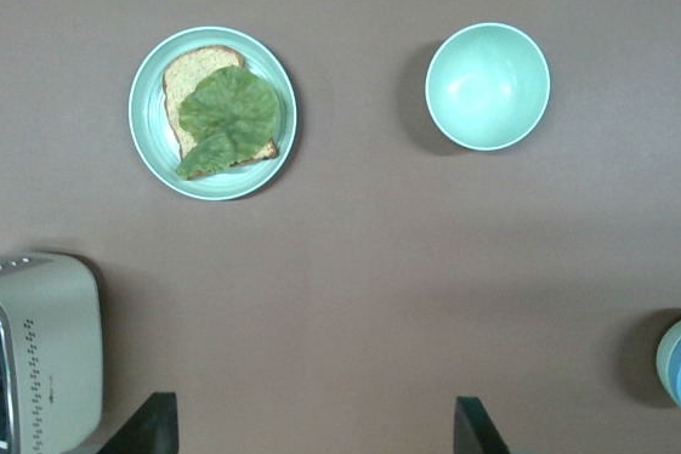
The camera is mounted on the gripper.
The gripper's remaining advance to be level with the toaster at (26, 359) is 0.292 m.
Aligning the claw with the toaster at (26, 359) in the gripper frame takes 0.308 m left and 0.078 m down.
